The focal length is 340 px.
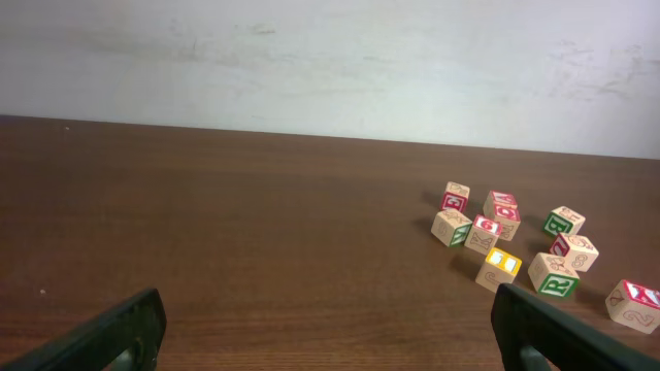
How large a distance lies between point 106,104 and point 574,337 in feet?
2.264

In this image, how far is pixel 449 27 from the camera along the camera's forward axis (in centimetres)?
55.8

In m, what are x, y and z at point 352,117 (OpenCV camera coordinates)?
(0.040, -0.128, 0.626)

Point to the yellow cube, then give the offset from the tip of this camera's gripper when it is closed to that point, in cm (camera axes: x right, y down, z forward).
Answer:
(500, 266), offset (16.9, 4.6, 23.4)

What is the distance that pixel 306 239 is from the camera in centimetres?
37.8

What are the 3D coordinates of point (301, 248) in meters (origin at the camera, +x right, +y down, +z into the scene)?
(-0.032, 0.068, 0.364)

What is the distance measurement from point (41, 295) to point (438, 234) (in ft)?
1.289

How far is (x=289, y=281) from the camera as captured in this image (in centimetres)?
32.2

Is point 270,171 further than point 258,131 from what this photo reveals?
No

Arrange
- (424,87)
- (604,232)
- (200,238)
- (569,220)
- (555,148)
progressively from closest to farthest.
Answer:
1. (200,238)
2. (569,220)
3. (604,232)
4. (424,87)
5. (555,148)

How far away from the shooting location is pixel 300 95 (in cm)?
59.6

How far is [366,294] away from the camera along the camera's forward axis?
0.320m

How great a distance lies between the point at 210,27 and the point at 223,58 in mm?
49

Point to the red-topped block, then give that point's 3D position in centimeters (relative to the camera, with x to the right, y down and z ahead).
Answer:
(634, 303), at (28.4, 11.0, 31.0)

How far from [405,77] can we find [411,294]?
40.6 cm

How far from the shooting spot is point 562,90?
633 millimetres

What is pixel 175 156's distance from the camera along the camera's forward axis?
505 millimetres

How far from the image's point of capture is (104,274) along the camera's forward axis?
0.303 m

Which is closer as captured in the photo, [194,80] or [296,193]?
[296,193]
